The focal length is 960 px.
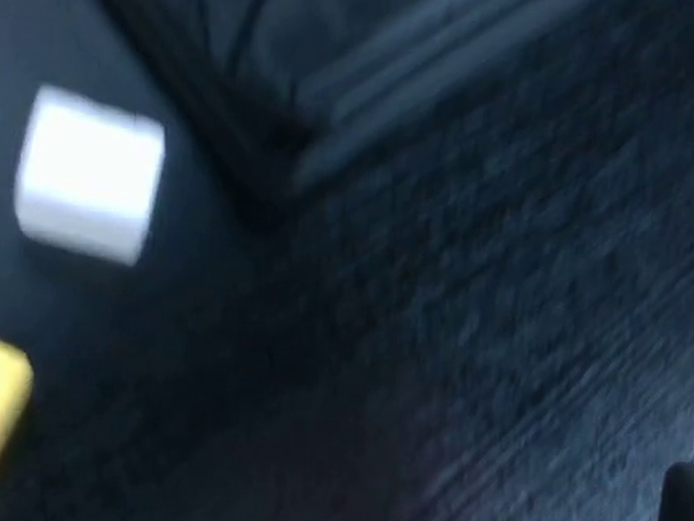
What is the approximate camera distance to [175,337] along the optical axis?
1.040 ft

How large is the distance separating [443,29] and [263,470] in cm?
18.3

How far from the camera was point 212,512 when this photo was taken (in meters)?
0.301

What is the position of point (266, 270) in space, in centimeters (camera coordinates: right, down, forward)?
(-2.8, 0.3, 33.4)

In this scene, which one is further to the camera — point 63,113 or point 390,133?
point 390,133

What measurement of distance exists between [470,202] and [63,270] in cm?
14.9

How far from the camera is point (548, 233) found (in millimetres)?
370

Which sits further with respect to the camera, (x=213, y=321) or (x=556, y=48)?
(x=556, y=48)

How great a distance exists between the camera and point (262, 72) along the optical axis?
0.346 metres

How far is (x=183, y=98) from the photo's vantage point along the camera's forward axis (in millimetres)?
341

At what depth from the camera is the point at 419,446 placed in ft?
1.072

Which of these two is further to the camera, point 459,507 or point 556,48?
point 556,48

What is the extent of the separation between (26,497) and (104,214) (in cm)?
8.8

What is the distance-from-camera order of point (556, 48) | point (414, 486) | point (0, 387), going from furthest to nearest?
point (556, 48)
point (414, 486)
point (0, 387)

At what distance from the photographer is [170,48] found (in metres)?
0.342

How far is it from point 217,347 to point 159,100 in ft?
0.300

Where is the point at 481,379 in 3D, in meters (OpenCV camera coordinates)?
(0.048, 0.042, 0.341)

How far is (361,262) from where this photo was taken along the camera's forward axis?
1.131ft

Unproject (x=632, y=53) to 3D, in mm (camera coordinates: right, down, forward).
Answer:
(120, -87, 411)

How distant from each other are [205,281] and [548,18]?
0.183 m

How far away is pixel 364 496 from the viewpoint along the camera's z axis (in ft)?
1.036

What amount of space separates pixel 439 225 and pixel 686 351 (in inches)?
4.21

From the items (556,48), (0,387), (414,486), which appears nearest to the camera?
(0,387)
